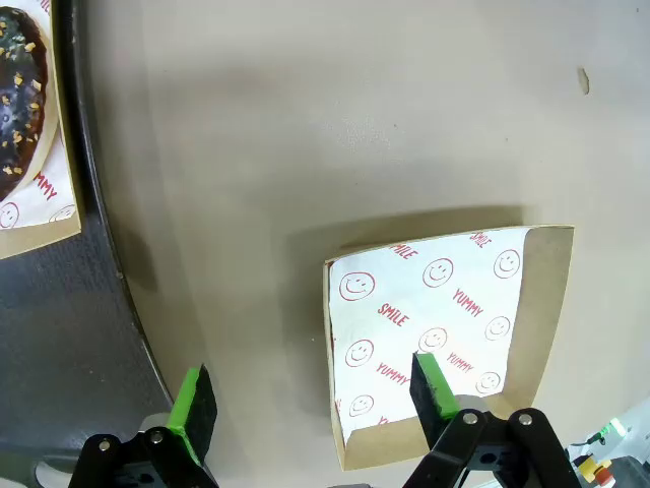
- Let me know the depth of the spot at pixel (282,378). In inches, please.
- 7.8 inches
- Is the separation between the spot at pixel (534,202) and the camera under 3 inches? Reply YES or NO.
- NO
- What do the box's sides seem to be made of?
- brown cardboard
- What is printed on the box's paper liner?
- red smiley faces and words
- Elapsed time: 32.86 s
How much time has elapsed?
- 32.86 s
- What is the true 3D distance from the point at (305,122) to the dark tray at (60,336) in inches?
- 7.0 inches
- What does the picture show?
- A robot gripper with green-tipped fingers is near an open box lined with printed paper, with part of a chocolate-topped donut in another box at the upper left.
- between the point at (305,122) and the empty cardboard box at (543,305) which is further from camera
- The empty cardboard box
